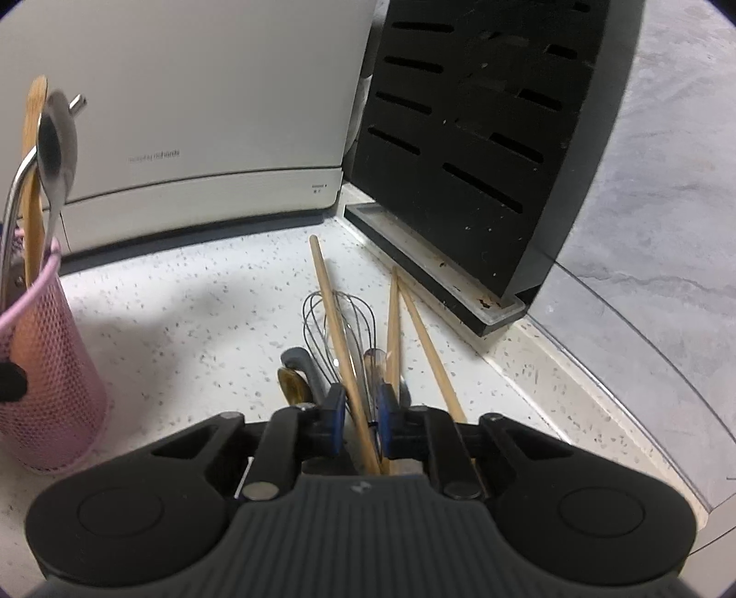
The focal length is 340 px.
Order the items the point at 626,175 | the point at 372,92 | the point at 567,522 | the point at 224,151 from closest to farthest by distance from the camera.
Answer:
the point at 567,522, the point at 626,175, the point at 372,92, the point at 224,151

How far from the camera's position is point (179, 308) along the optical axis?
0.741ft

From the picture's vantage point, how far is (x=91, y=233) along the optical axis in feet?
0.724

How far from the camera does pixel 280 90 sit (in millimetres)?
246

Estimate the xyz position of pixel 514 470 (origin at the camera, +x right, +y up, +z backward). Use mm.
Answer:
(31, -33, -61)

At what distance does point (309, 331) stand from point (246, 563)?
0.201 meters

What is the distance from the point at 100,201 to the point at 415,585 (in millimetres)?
310

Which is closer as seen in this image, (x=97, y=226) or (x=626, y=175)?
(x=626, y=175)

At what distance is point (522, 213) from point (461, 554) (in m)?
0.159

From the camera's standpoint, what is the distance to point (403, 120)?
0.674ft

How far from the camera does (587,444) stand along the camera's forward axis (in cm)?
18.4

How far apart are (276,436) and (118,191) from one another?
0.861 feet

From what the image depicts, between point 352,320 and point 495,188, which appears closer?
point 495,188

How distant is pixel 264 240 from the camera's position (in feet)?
1.042

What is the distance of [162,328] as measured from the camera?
0.684 ft

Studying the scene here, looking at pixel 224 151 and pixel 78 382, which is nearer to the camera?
pixel 78 382

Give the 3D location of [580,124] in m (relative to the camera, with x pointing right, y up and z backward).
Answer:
(0.100, 0.086, -0.119)

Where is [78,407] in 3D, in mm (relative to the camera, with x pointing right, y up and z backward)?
(-139, -48, -119)

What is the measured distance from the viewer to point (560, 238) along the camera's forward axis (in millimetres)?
181

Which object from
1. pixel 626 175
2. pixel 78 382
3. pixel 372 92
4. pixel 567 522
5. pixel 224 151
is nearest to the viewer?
pixel 567 522

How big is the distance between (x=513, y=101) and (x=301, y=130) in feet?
0.677

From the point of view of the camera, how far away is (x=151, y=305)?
222 mm

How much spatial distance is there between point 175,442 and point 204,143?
0.836 feet
